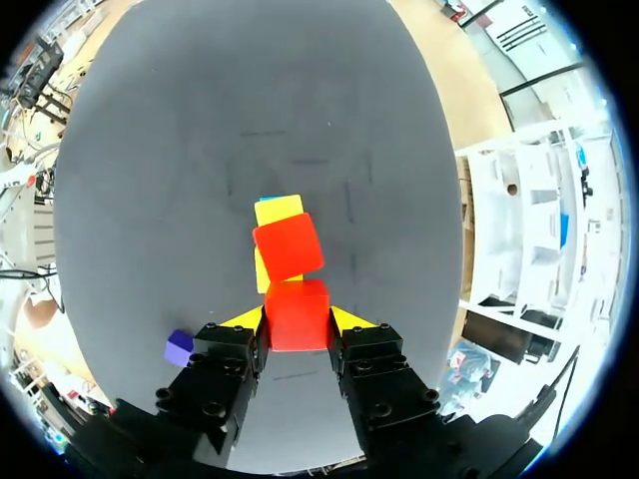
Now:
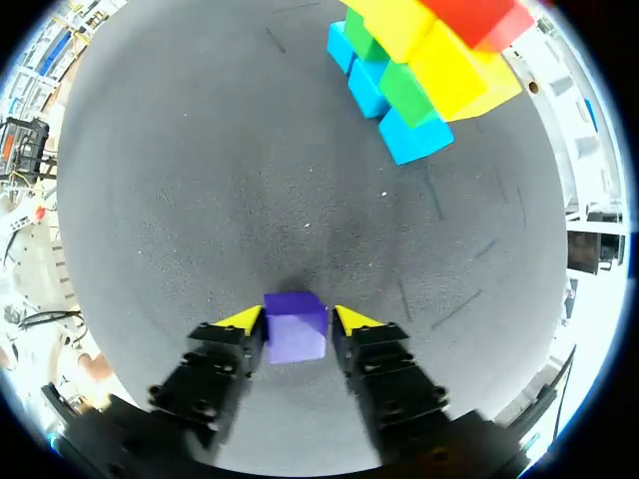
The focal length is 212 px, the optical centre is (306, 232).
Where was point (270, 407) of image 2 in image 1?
hidden
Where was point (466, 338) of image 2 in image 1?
[301, 393]
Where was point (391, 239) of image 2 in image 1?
hidden
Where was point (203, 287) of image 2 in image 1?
[158, 321]
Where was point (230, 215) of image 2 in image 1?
[178, 295]
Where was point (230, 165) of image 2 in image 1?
[182, 270]
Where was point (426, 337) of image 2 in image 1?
[270, 383]
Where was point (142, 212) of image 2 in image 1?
[128, 267]
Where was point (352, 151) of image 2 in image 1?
[247, 286]
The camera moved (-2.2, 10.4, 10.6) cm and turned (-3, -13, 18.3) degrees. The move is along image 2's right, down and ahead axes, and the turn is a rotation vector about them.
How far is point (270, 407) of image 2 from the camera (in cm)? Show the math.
In image 1: hidden, so can't triangulate
Estimated depth ≈ 12.9 cm
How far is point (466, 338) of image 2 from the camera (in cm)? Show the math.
In image 1: (301, 393)
Lens distortion: too large to triangulate
Estimated depth ≈ 12.3 cm
